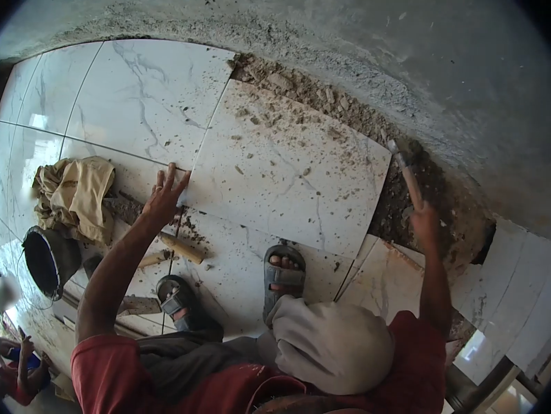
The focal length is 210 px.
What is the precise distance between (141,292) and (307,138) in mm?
660

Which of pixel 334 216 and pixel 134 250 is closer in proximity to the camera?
pixel 134 250

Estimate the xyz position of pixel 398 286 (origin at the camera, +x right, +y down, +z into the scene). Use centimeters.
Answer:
(44.8, 28.3, 63.7)

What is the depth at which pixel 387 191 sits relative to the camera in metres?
0.588

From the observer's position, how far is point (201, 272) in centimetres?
54.0

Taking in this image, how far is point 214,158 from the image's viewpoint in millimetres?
483

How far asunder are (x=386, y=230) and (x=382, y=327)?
46.8 centimetres

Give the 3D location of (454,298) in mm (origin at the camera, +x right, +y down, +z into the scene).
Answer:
(953, 463, 735)

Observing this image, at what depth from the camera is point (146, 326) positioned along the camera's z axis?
1.748 ft

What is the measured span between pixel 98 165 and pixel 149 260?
0.295 metres

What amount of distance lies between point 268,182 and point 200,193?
0.549 feet

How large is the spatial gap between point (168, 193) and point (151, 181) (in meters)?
0.097

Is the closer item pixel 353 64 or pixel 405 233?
pixel 353 64

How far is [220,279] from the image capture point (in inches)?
21.52

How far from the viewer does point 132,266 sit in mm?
301

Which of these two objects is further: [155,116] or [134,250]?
[155,116]

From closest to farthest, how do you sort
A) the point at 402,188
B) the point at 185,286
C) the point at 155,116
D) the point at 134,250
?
the point at 134,250, the point at 155,116, the point at 185,286, the point at 402,188

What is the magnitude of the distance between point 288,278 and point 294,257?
5.6 centimetres

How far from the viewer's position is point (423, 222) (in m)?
0.429

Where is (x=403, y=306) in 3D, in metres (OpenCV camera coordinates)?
(0.502, 0.380, 0.649)

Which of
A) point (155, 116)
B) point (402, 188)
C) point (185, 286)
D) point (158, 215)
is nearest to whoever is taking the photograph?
point (158, 215)

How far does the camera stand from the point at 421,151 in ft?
1.898

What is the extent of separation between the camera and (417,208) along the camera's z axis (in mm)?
463
